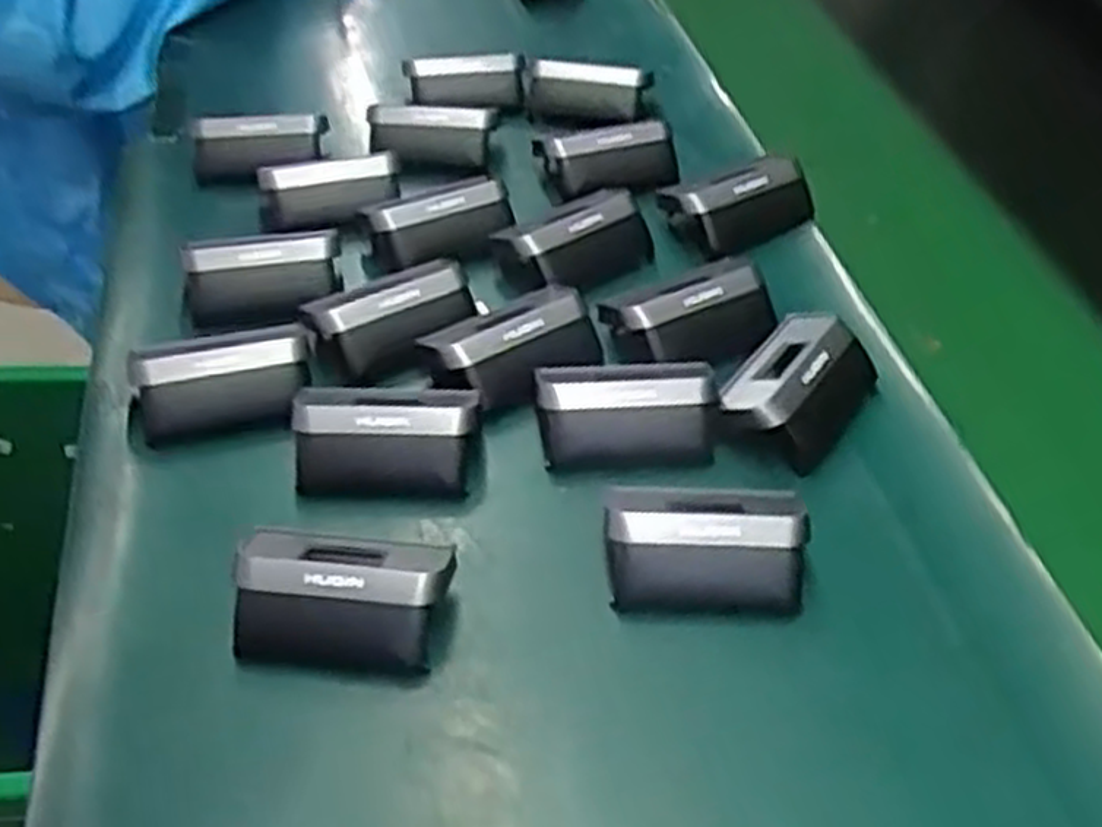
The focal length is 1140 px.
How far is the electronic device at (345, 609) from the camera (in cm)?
39.6
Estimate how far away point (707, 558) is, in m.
0.399
